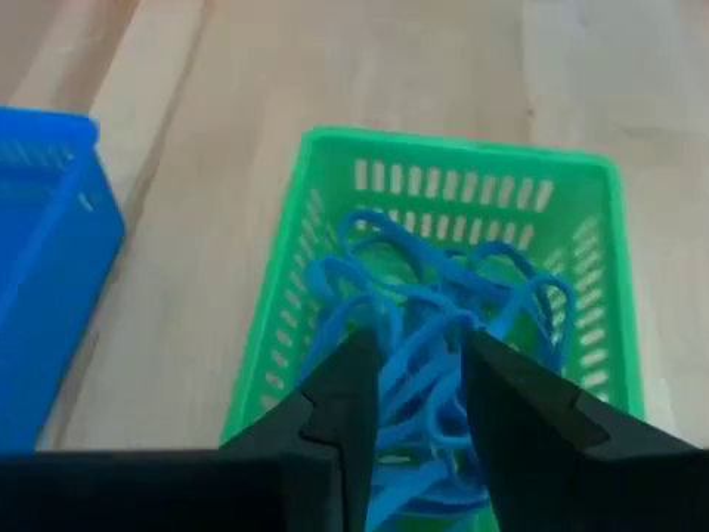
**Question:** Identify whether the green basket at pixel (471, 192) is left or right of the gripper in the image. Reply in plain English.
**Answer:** Going by the photo, right.

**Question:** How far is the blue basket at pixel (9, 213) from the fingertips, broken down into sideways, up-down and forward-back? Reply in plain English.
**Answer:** Estimate: 0.181 m to the left, 0.001 m up and 0.121 m forward.

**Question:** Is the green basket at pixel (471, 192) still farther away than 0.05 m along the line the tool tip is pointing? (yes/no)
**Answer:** yes

